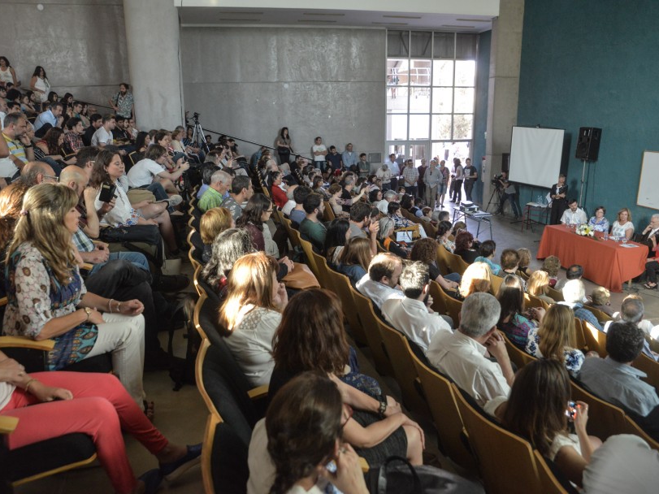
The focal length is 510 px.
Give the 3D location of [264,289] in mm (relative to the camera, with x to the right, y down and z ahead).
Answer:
(-304, 200, 2375)

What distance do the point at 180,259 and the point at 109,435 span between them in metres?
3.28

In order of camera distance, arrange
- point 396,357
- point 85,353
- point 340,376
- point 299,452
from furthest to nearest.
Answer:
point 396,357 > point 85,353 > point 340,376 > point 299,452

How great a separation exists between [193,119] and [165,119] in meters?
3.07

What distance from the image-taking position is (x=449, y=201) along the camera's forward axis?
49.0ft

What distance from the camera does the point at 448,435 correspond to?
2.52m

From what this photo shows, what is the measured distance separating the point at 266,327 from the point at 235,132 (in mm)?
12077

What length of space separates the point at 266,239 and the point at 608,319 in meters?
3.09

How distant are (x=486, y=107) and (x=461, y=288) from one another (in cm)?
1197

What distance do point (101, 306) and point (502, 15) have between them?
40.3 feet

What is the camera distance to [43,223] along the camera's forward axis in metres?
2.27

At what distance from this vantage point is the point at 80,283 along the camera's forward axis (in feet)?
8.33

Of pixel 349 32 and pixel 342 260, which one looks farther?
pixel 349 32

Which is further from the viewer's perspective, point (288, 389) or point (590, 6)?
point (590, 6)

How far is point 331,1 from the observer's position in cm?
1081

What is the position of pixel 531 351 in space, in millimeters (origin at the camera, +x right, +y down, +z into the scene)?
(1339, 694, 3351)

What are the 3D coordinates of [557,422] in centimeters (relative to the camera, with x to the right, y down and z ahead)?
(87, 67, 193)

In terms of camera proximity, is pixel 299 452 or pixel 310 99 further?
pixel 310 99

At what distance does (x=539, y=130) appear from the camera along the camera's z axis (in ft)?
38.3

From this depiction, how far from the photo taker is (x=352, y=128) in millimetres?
14488

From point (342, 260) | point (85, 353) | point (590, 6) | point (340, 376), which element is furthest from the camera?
point (590, 6)

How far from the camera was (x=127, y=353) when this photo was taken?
8.32ft

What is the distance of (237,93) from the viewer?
1351 cm
